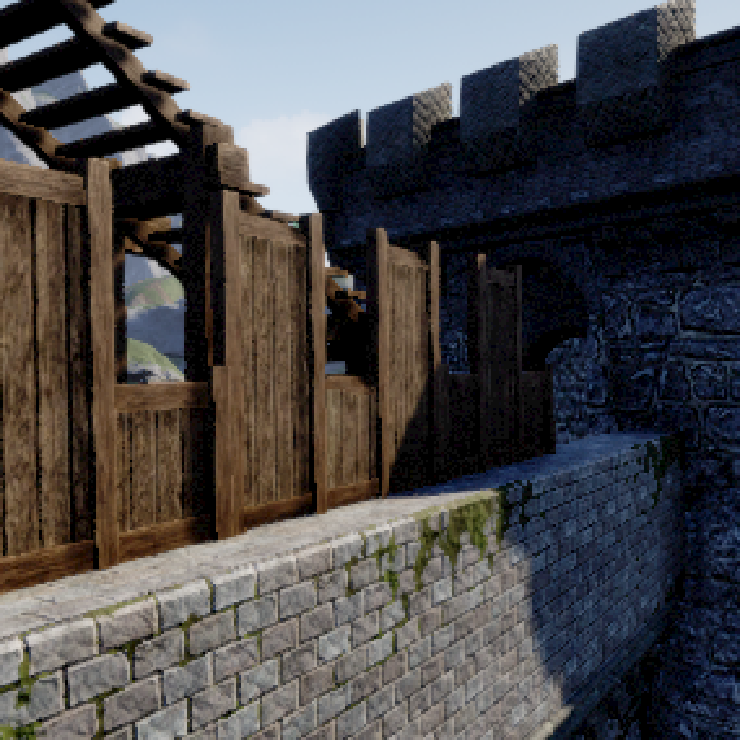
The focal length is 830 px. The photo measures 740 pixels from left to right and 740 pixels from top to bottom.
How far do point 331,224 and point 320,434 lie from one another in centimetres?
1381

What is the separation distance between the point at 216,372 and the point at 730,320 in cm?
1056

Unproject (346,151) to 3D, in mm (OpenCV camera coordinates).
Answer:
(-621, -4949, 19127)

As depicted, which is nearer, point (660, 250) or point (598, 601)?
point (598, 601)

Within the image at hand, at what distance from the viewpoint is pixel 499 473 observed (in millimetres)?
8468

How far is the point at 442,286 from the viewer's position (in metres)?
17.5

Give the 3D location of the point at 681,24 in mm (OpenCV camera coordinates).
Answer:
(4819, -5415, 13785)

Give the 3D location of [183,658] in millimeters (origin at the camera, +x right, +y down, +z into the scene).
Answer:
(-945, 1441, 4034)

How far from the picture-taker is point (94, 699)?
11.7 feet

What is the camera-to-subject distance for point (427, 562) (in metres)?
6.27

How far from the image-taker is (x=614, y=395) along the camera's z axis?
14.9 metres

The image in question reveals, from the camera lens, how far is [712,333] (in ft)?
44.8

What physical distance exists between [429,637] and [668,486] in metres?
7.71

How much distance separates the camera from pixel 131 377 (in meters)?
76.6

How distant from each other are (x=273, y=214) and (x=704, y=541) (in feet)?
32.1

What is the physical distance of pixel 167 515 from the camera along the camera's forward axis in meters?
4.86

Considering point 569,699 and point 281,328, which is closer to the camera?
point 281,328

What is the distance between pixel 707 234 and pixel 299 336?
9802 mm

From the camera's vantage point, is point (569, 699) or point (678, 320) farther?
point (678, 320)

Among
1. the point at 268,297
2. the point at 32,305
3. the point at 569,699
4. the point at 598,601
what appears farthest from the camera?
the point at 598,601

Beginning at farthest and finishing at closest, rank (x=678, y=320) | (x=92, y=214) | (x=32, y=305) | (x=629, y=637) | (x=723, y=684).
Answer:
(x=678, y=320) → (x=723, y=684) → (x=629, y=637) → (x=92, y=214) → (x=32, y=305)

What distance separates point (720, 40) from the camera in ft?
43.0

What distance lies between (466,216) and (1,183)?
1332cm
